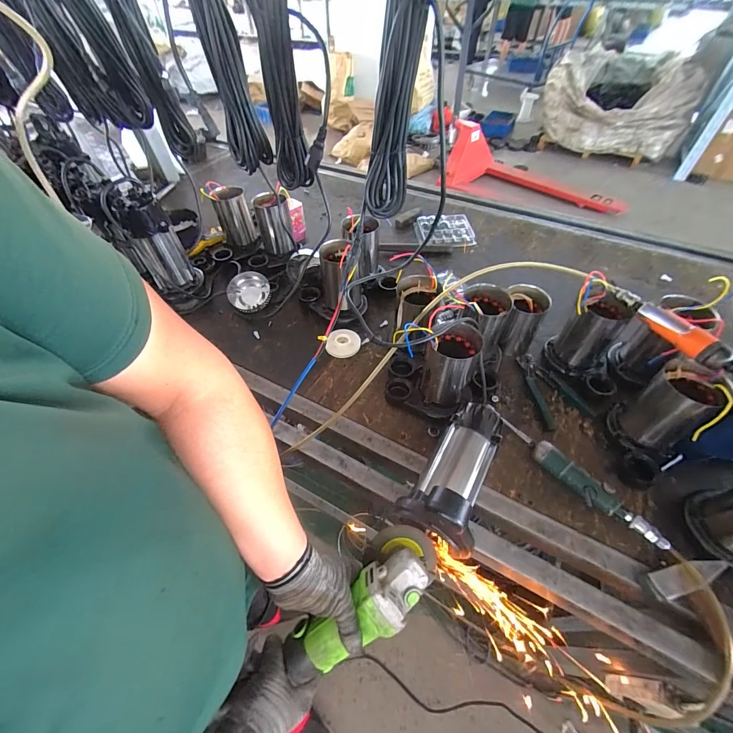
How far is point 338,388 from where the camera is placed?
2.379ft

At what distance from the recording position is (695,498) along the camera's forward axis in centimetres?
55.1

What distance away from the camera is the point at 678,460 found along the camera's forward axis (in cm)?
59.4

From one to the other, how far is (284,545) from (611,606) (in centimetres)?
47.0

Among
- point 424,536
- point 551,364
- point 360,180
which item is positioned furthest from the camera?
point 360,180

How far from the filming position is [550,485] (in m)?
0.593

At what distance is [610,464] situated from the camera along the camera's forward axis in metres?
0.620

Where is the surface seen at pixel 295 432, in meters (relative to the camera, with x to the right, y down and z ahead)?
(-0.139, 0.128, 0.668)

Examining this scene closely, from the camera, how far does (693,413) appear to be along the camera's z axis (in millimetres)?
518

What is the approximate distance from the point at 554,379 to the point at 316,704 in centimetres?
112.4

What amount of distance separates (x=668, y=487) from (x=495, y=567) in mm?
332

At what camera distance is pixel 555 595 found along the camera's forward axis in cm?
51.3

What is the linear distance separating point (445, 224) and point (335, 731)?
1.494m

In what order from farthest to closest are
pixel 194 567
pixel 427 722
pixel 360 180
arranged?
1. pixel 360 180
2. pixel 427 722
3. pixel 194 567

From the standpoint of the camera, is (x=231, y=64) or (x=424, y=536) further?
(x=231, y=64)

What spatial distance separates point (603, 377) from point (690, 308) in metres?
0.179

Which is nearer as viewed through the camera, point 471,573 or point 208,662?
point 208,662

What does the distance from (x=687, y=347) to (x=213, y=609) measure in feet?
2.335

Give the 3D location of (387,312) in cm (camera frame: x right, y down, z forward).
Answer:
(5.3, -13.6, 86.4)

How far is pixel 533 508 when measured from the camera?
569mm

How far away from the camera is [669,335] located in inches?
21.99

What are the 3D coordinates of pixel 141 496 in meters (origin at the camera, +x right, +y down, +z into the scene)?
(-0.155, 0.089, 0.236)

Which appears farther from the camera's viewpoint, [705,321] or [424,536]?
[705,321]
